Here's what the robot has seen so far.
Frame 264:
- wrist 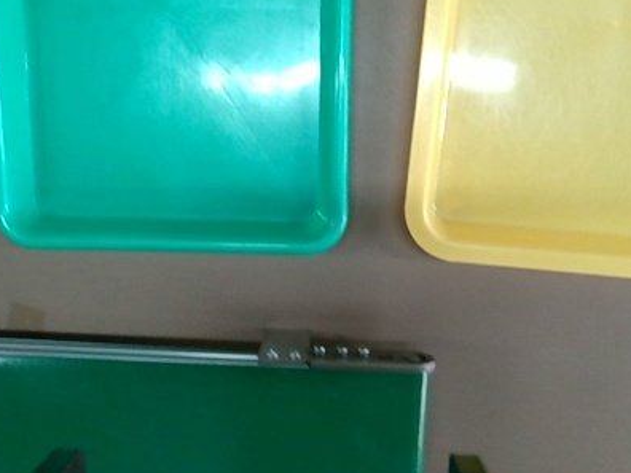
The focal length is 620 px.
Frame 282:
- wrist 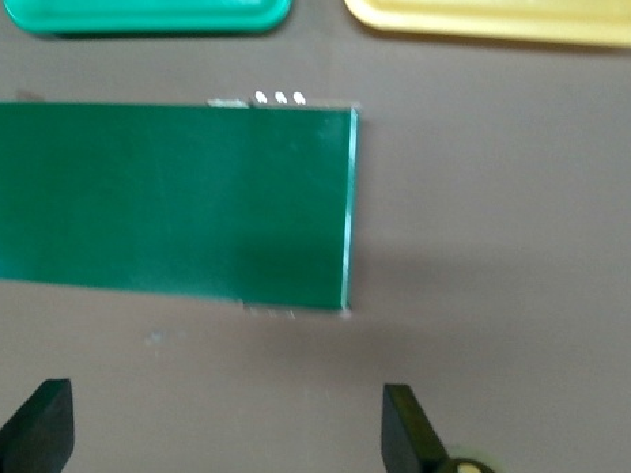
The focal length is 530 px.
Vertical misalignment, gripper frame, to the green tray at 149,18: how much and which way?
Up by 182 mm
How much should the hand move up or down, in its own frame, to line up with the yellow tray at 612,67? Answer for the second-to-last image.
Up by 150 mm
